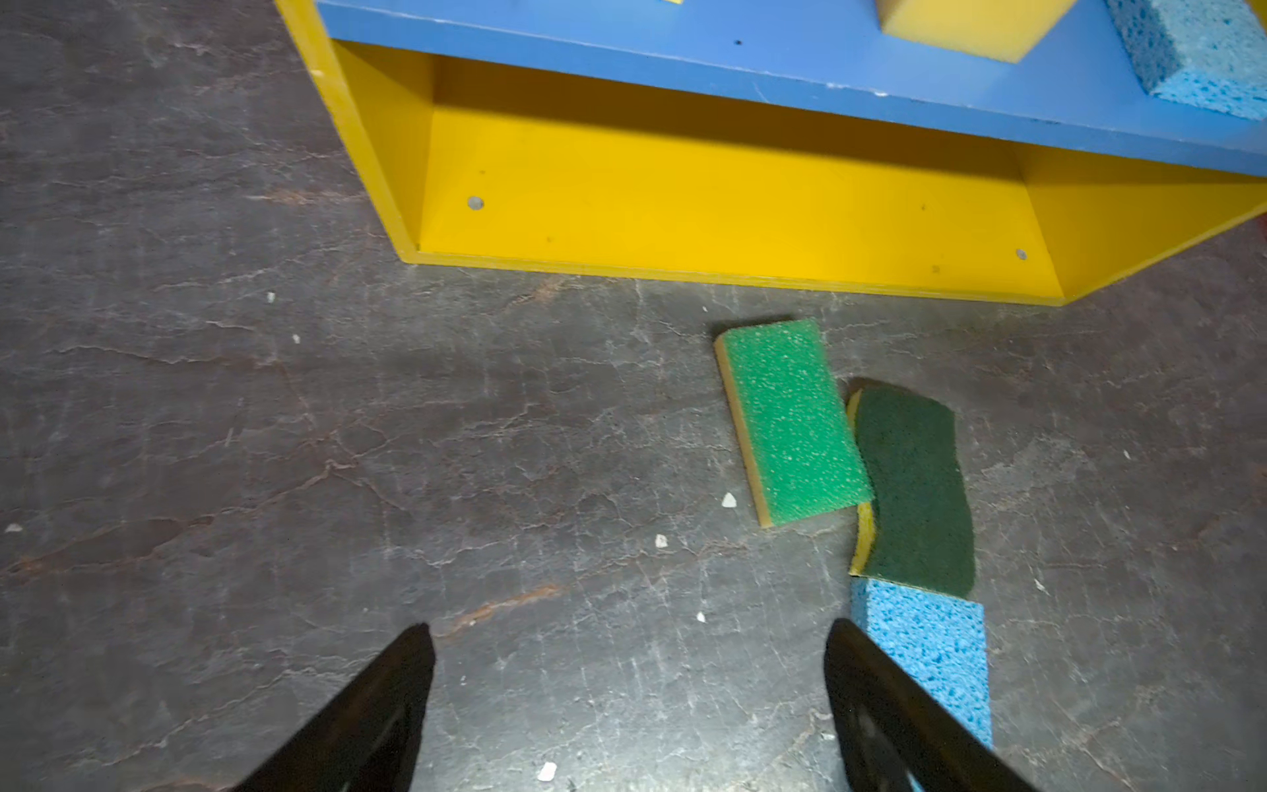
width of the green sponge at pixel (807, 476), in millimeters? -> 70 millimeters.
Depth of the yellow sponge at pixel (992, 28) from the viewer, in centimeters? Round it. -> 19 centimeters.
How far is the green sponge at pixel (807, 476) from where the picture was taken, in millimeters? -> 261 millimeters.
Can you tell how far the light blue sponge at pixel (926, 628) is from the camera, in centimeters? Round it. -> 25 centimeters.
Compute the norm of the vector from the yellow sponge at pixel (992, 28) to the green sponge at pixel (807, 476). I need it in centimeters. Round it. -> 21 centimeters.
